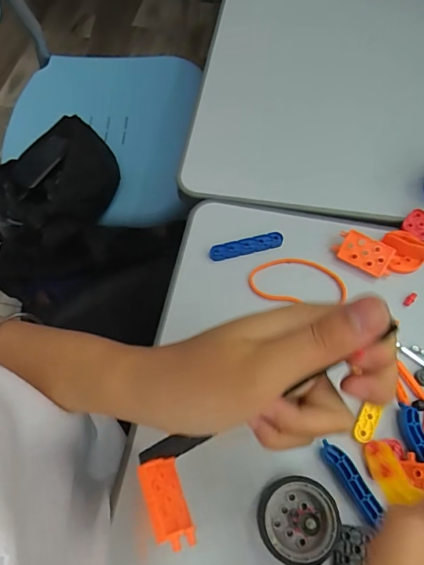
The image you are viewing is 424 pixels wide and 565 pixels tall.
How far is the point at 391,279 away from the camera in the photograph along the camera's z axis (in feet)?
1.171

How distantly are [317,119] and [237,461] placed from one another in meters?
0.662

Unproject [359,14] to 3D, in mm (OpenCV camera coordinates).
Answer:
(211, -385, 628)

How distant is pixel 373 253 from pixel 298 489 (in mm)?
188

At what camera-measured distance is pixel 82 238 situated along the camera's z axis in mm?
694

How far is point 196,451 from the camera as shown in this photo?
0.978 feet

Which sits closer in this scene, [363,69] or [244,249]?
[244,249]

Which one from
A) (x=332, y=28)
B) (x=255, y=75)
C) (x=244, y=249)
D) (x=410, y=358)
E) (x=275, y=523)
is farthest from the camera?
(x=255, y=75)

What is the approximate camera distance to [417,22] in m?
0.627

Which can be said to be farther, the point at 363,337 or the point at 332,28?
the point at 332,28

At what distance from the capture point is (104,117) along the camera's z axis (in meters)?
0.859

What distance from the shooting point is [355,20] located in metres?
0.635

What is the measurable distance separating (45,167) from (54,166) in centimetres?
2.4

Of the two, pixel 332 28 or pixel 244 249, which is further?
pixel 332 28

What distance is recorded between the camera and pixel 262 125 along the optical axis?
79.8 cm

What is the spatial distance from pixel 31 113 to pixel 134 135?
266mm

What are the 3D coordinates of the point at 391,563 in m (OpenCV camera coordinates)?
(0.064, 0.100, 0.156)

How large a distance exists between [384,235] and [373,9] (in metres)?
0.447

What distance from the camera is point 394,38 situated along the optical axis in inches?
25.61

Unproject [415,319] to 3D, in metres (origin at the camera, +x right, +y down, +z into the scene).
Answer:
(0.158, 0.029, 0.339)

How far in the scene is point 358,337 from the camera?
181 mm

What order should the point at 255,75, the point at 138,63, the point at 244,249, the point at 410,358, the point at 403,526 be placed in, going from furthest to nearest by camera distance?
1. the point at 138,63
2. the point at 255,75
3. the point at 244,249
4. the point at 410,358
5. the point at 403,526
